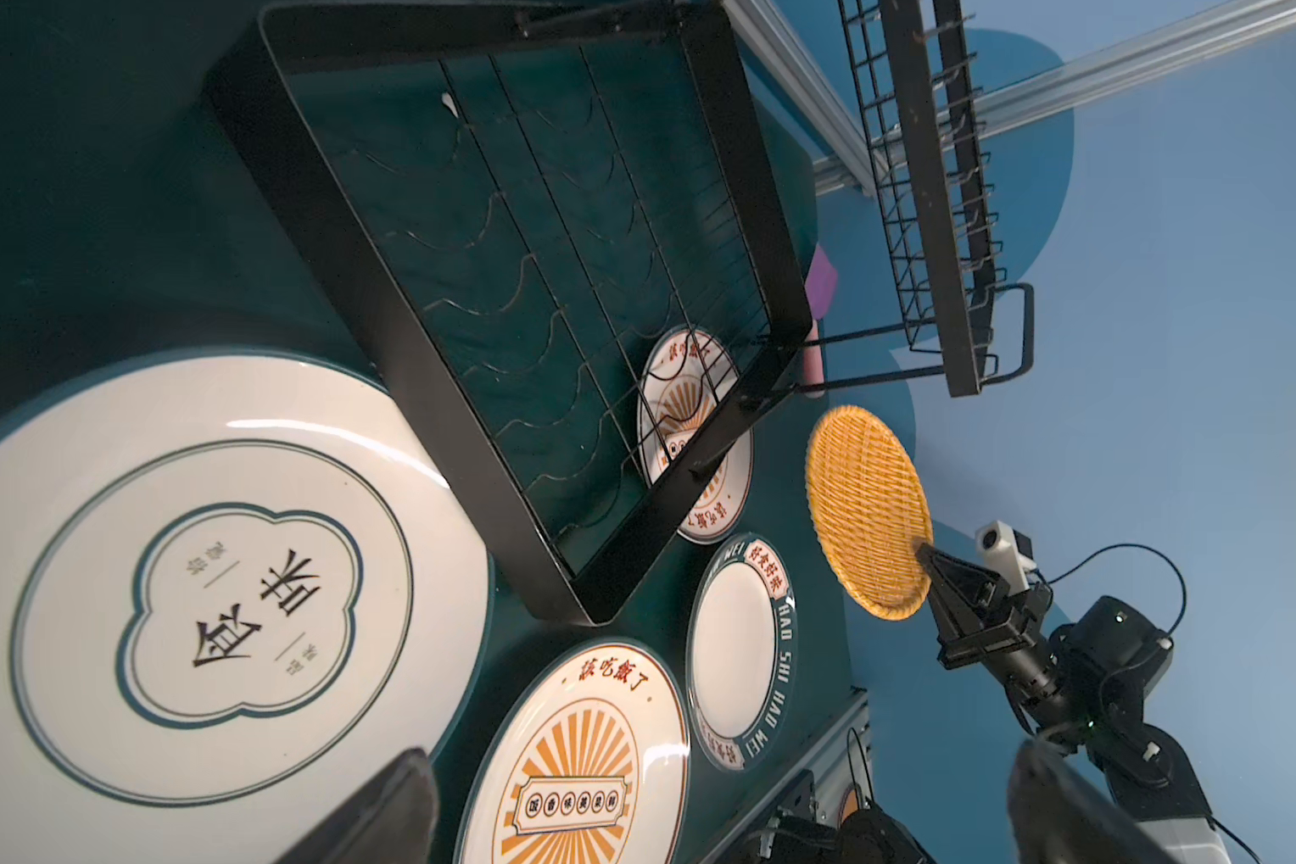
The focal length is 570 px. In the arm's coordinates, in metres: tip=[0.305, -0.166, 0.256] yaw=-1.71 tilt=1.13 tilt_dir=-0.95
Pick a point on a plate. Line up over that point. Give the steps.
Plate: pixel (203, 549)
Spot straight below the gripper: (197, 661)
Gap right in the image ≈ -0.004 m
Gap up in the image ≈ 0.040 m
Image right, in the arm's axes = (cos(yaw), sin(yaw)) = (cos(-1.71), sin(-1.71)) = (-0.139, -0.990)
Image up, in the arm's axes = (-sin(yaw), cos(yaw)) = (0.990, -0.139)
Move = gap right × image right + gap up × image up = -0.004 × (-0.139, -0.990) + 0.040 × (0.990, -0.139) = (0.040, -0.002) m
New position = tip + move = (0.305, -0.166) + (0.040, -0.002) = (0.345, -0.168) m
Length of the move = √(0.040² + (-0.002)²) = 0.040 m
Lined up already (within 0.02 m)? 0.040 ≥ 0.02, so no
